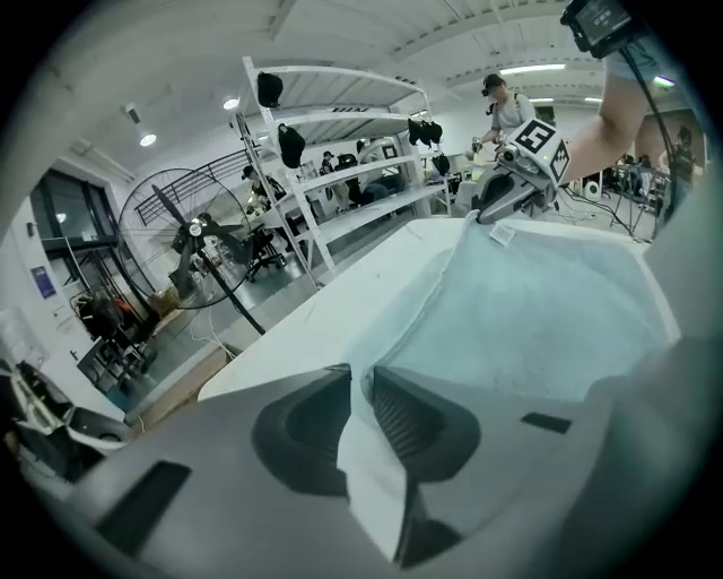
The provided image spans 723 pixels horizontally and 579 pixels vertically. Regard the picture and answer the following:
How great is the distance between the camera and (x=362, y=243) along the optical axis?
215.6 cm

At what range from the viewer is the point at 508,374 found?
0.371 ft

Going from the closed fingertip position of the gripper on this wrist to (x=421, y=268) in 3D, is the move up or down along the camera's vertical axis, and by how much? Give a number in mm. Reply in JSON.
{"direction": "up", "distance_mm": 84}

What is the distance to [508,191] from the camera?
0.195 meters

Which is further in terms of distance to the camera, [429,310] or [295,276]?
[295,276]

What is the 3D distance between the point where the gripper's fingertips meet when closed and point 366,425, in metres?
0.070

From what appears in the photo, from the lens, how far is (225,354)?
3.804 ft

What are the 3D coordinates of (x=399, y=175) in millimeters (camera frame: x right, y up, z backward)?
(562, 1608, -2222)

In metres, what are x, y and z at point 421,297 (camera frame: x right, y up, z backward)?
(0.087, -0.018, -0.236)

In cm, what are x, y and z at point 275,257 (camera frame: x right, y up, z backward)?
(-125.3, 41.1, -232.1)

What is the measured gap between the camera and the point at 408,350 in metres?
0.175

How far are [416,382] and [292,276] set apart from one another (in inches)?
74.83

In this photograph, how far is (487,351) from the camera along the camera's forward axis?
140 millimetres

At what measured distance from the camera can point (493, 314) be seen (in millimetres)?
169

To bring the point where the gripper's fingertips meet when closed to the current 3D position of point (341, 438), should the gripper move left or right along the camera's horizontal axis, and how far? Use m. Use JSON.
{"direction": "left", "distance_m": 0.025}

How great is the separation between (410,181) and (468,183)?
114.2 centimetres

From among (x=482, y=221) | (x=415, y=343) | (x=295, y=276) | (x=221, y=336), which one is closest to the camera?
(x=415, y=343)

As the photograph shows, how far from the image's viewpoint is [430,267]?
29.0 cm

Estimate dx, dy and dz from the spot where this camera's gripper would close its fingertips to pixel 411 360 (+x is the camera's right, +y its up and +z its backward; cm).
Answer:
(4.4, -2.4, -5.4)

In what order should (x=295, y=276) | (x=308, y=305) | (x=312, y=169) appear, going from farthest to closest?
(x=312, y=169)
(x=295, y=276)
(x=308, y=305)

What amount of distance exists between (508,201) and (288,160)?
3.440ft

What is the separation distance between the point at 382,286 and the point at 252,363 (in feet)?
0.808

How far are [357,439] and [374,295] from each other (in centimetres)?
19.8

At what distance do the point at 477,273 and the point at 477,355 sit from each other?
14.2 centimetres

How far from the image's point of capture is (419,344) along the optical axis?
176 mm

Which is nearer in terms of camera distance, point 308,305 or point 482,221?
point 482,221

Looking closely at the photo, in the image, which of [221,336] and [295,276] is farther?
[295,276]
